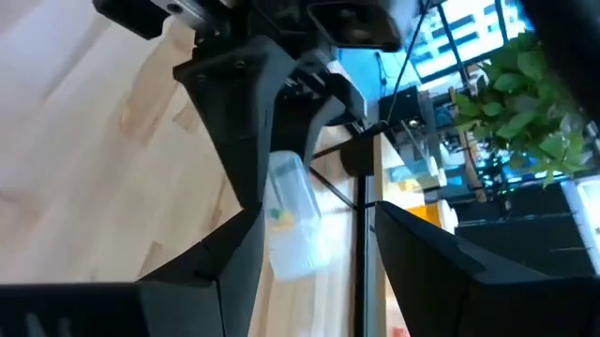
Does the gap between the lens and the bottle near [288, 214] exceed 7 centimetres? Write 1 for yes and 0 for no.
1
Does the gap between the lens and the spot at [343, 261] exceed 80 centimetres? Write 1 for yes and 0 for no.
0
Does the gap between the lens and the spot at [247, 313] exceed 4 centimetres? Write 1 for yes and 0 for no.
1
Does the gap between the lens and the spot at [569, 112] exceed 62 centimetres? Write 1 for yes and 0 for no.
0
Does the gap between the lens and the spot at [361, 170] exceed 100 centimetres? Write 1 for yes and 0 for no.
0
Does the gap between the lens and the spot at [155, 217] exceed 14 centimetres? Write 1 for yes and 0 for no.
1
